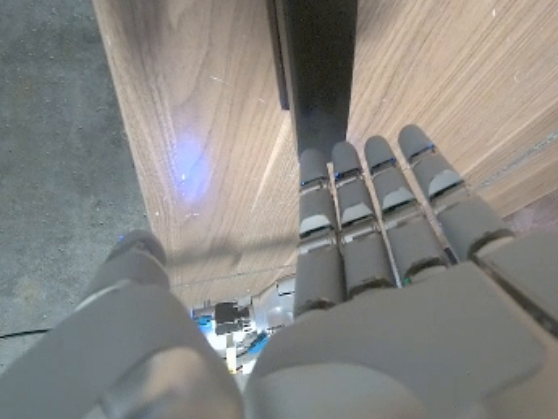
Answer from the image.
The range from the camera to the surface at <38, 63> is one thousand two hundred eighty-seven millimetres.
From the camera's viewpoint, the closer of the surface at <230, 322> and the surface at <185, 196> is the surface at <185, 196>.
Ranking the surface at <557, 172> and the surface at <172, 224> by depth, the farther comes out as the surface at <557, 172>.
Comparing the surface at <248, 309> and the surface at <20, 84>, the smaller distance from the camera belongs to the surface at <248, 309>.
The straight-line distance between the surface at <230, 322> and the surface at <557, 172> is five hundred sixty-one millimetres.
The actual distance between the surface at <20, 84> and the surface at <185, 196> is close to one thousand one hundred fifty-one millimetres.
